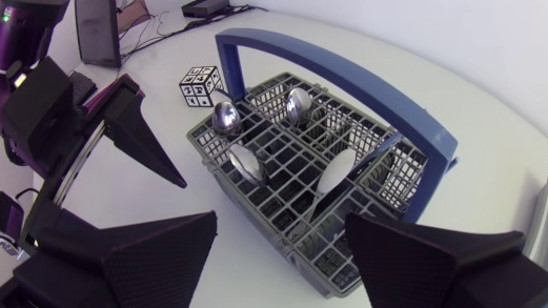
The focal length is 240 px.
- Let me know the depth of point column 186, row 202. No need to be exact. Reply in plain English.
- From the lens, point column 186, row 202 is about 13 inches away.
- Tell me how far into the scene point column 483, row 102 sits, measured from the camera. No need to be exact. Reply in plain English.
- The estimated depth of point column 483, row 102 from the camera is 15 inches.
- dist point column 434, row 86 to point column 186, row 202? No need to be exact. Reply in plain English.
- The 3D distance between point column 434, row 86 and point column 186, row 202 comes to 21 inches.
